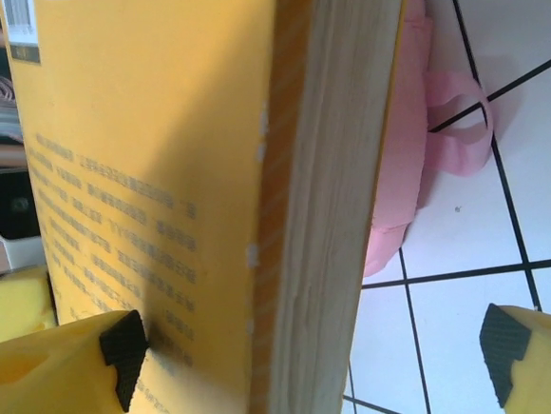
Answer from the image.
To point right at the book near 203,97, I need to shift 2 cm to the left and 6 cm up.
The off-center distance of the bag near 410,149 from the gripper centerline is 7 cm to the right.
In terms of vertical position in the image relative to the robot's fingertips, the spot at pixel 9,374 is further down.
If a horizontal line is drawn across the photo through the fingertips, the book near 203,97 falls above it.
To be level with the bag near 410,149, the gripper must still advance 17 cm.
